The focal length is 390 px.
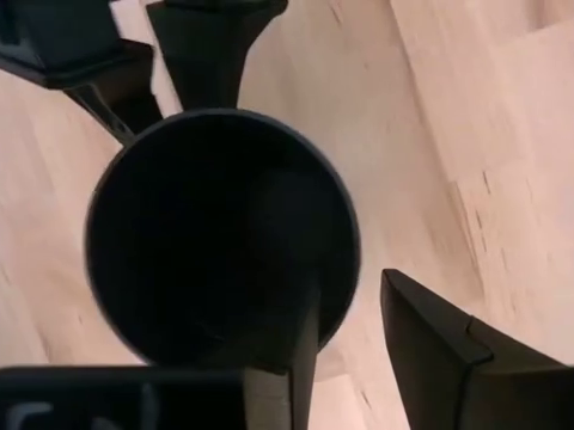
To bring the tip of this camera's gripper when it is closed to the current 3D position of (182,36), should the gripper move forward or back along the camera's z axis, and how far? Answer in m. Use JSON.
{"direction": "forward", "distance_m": 0.039}

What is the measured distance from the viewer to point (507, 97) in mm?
207

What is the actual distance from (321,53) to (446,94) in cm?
7.6

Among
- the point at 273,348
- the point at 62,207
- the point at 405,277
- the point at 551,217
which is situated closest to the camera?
the point at 273,348

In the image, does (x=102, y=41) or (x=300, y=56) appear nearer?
(x=102, y=41)

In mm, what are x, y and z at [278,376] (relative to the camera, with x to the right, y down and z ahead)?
(-1, 21, 49)

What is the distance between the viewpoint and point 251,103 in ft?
0.75

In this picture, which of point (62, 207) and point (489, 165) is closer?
point (489, 165)

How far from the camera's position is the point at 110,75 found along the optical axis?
0.390ft

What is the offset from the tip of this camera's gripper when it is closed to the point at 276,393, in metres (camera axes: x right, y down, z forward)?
(-0.021, 0.003, -0.061)

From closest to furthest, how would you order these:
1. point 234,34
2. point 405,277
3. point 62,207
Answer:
point 405,277
point 234,34
point 62,207

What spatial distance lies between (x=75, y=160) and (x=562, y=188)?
28.9 centimetres

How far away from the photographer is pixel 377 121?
219 mm

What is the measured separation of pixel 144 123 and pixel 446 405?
12.6 centimetres

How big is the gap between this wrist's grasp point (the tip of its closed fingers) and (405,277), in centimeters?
1.6

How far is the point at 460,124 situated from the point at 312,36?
3.89 inches

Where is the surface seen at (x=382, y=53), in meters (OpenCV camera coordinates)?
(0.055, -0.092, 0.216)

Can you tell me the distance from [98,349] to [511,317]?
25.4 centimetres

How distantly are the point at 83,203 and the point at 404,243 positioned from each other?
197 millimetres

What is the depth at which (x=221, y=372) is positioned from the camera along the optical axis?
0.117 feet

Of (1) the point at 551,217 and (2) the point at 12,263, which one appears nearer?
(1) the point at 551,217

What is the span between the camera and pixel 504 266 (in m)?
0.21

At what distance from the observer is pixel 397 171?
21.9 centimetres

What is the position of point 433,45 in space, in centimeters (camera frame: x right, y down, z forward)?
(8.3, -9.6, 21.2)

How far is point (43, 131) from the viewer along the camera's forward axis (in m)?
0.25

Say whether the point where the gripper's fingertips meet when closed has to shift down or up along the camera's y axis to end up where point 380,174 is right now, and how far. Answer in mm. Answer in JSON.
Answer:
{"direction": "up", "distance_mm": 42}

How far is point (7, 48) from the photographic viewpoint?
0.359ft
